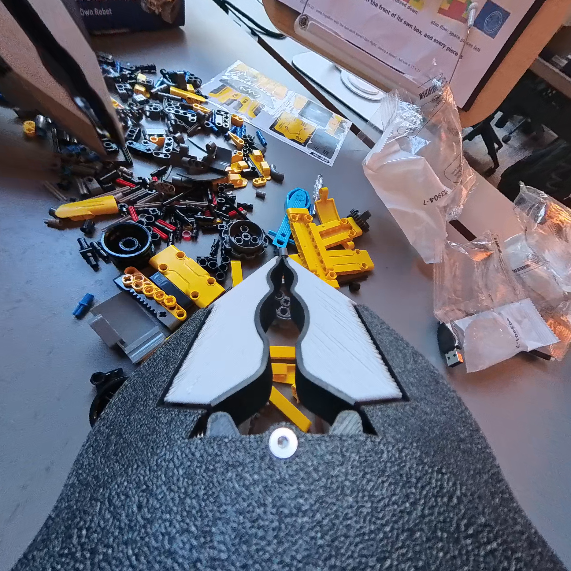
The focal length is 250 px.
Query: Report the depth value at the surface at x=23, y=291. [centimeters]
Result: 15.9 cm
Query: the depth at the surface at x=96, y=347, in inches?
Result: 6.1 in
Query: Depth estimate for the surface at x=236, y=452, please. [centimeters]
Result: 5.0 cm
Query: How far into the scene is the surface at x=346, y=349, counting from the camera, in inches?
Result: 3.1 in
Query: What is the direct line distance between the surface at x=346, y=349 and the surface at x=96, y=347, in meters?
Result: 0.160 m
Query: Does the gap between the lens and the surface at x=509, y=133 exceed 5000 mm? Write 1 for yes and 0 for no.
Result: 0
